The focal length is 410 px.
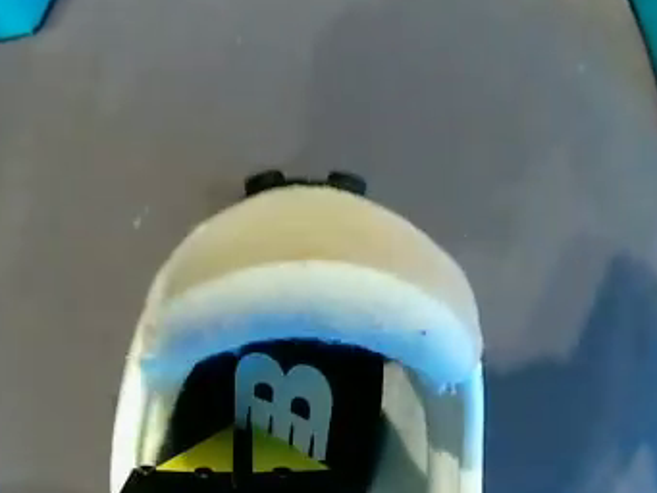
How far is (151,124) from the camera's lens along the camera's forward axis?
0.529 ft

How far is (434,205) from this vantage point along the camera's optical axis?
0.565 feet

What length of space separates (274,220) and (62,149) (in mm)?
151

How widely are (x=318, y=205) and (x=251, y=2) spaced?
0.531 ft

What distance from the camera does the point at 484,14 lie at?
7.55 inches

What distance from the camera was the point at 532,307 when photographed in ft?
0.569

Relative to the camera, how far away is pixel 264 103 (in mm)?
168

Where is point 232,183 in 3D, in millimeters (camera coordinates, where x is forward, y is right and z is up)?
(162, -39, 26)

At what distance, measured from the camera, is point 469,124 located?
18.0 cm

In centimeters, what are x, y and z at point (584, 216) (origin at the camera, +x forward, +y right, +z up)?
(18.4, 13.7, 1.8)

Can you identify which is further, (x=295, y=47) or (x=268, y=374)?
(x=295, y=47)

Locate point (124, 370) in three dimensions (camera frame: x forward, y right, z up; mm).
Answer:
(147, -84, -52)

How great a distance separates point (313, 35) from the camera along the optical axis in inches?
6.92

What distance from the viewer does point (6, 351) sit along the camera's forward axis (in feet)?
0.459

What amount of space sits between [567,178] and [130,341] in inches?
8.81

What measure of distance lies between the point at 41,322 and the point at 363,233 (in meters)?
0.159

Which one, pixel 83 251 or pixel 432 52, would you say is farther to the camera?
pixel 432 52

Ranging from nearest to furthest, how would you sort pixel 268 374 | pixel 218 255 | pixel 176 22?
pixel 218 255
pixel 268 374
pixel 176 22

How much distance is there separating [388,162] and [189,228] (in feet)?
0.289

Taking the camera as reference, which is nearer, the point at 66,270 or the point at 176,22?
the point at 66,270

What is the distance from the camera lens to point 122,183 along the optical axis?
157 millimetres

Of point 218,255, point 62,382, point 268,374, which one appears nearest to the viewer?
point 218,255

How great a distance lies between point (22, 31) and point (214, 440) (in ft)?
0.752
